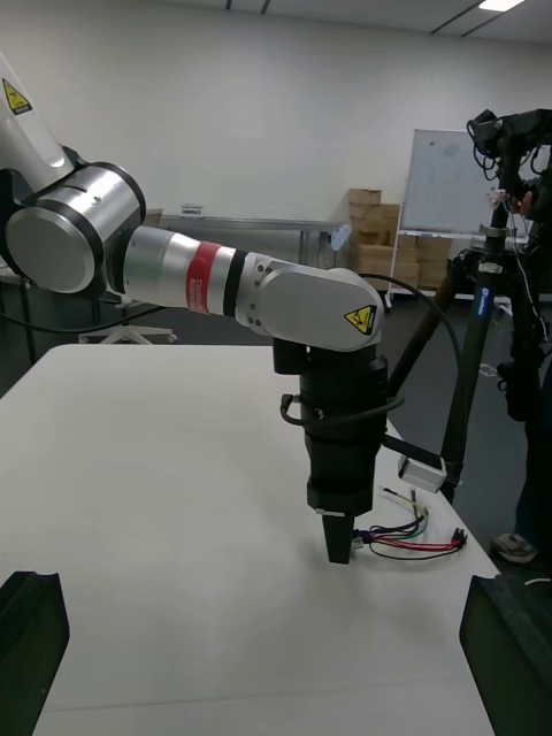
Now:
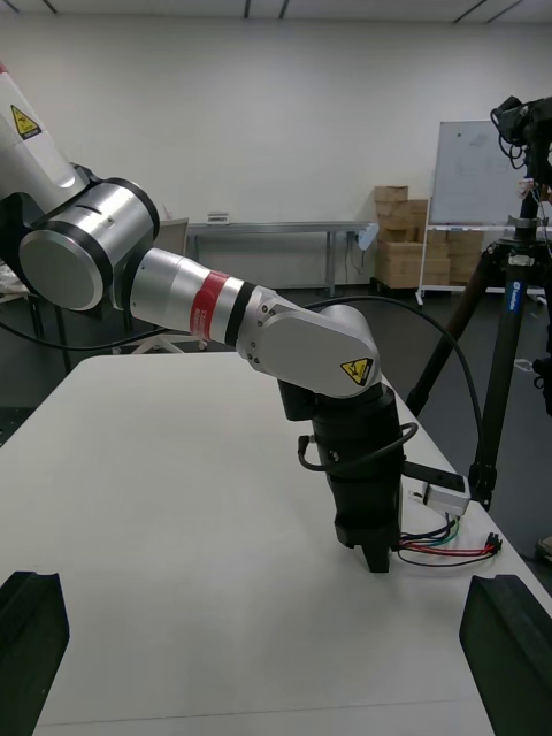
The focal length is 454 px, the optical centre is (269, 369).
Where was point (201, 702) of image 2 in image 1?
[177, 692]
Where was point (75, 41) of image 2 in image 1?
[48, 18]
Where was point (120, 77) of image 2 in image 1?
[95, 60]
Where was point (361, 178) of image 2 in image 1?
[336, 180]
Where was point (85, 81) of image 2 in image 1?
[58, 60]
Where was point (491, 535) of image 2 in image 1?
[457, 530]
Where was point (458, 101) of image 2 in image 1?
[432, 110]
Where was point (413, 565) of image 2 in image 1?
[384, 558]
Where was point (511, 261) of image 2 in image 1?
[481, 268]
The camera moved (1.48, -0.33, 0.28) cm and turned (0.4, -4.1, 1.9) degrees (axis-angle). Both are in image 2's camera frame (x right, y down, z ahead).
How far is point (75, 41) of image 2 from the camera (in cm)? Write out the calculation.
Same point in image 1: (48, 18)
Lens distortion: small
With the camera's turn undone = (48, 18) rotated by (-0.4, 4.1, -1.9) degrees = (77, 41)
Parallax in x = 77 - 75 = 2 px, too small to triangulate
Depth ≈ 435.8 cm
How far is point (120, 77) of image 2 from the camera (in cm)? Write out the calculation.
Same point in image 1: (95, 60)
Lens distortion: small
With the camera's turn undone = (95, 60) rotated by (-0.4, 4.1, -1.9) degrees = (122, 77)
Parallax in x = 122 - 120 = 2 px, too small to triangulate
Depth ≈ 447.6 cm
